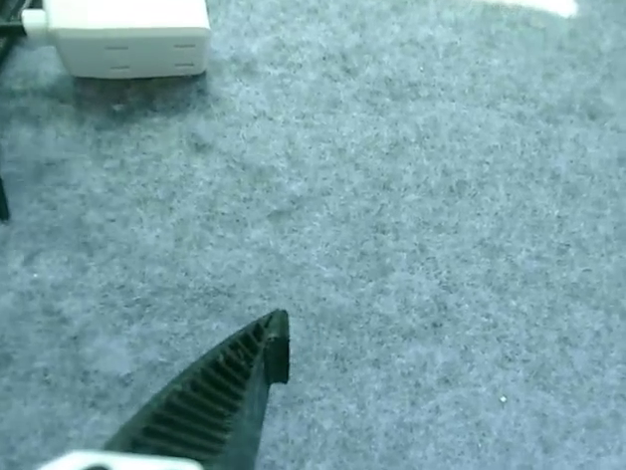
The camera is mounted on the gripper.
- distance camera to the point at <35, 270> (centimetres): 15
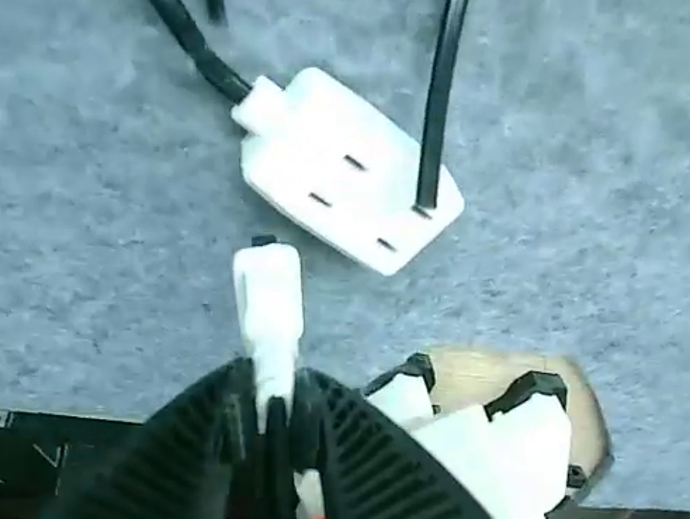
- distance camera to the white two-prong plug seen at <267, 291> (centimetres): 14
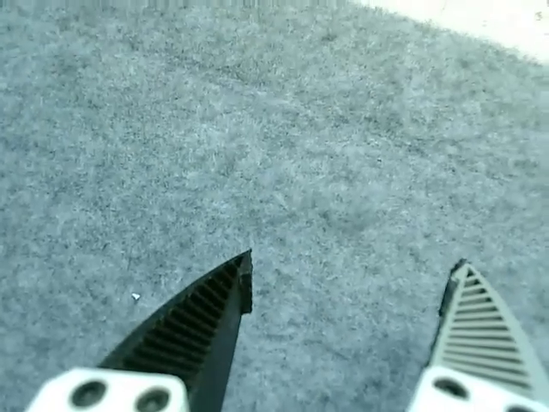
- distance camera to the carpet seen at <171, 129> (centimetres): 17
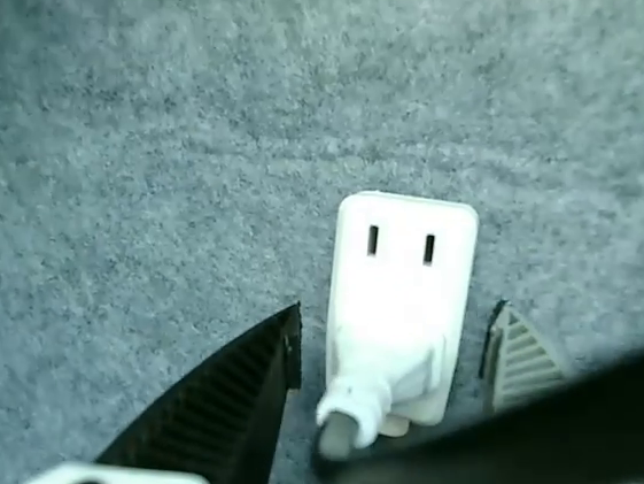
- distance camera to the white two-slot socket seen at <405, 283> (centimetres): 11
